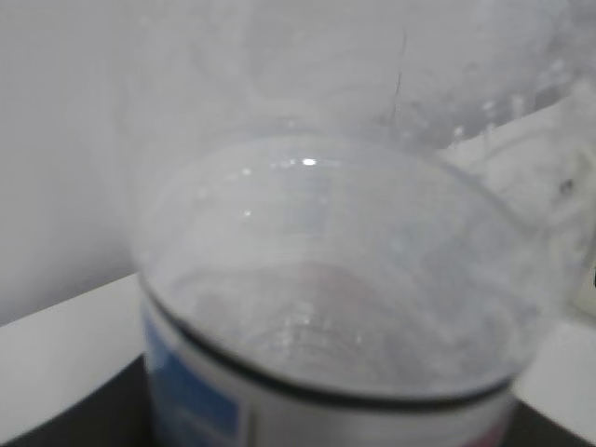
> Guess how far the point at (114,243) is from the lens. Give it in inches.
11.4 in
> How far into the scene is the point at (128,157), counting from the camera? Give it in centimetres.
27.0 cm
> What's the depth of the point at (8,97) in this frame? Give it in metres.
0.222 m
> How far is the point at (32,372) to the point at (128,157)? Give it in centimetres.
12.2 cm
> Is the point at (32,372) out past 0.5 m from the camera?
nope
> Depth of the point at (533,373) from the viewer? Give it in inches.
9.0 in
